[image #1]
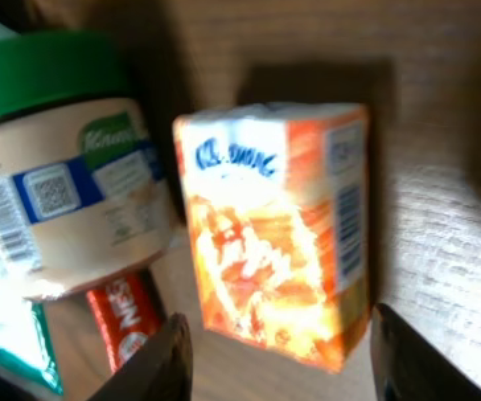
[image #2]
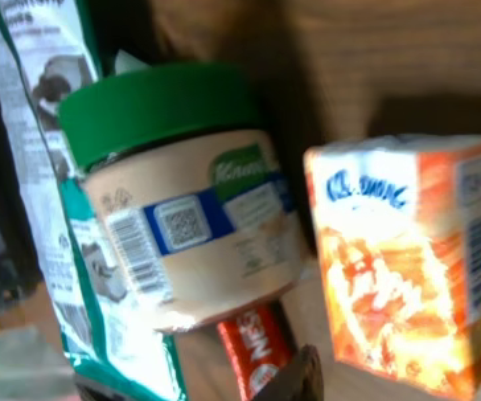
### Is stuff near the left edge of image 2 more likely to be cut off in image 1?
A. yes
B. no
A.

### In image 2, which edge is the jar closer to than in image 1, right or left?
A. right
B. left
A.

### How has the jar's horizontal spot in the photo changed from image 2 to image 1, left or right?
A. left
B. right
A.

